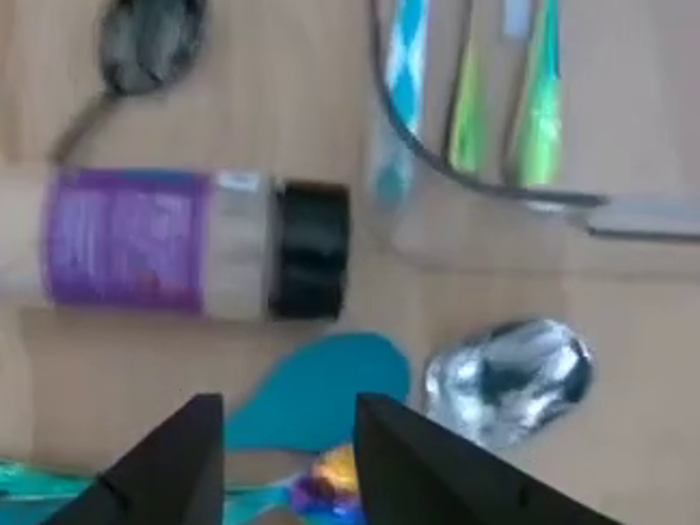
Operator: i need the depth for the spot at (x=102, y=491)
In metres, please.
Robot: approx. 0.066 m
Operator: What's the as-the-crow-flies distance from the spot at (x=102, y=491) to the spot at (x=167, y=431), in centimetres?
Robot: approx. 1.9 cm
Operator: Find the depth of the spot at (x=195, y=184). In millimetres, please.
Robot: approx. 208 mm
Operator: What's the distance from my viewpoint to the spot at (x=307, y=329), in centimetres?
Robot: approx. 24.1 cm
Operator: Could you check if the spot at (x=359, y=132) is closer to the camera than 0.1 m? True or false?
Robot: false
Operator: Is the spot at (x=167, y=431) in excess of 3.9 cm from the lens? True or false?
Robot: true
